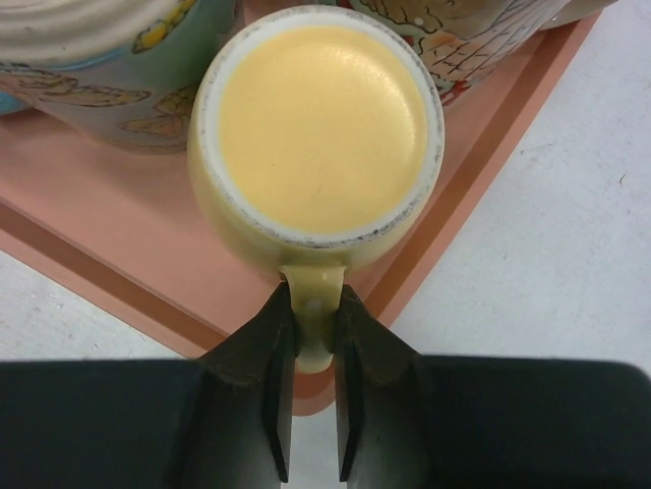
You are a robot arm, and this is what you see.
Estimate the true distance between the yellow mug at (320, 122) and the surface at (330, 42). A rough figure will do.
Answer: About 2 centimeters
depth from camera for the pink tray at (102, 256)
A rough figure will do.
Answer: About 18 centimeters
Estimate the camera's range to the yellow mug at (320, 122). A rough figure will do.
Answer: About 10 centimeters
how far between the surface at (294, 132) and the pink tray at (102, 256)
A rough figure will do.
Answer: About 13 centimeters
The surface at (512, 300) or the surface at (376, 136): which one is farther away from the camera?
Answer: The surface at (512, 300)
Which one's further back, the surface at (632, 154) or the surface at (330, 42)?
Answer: The surface at (632, 154)
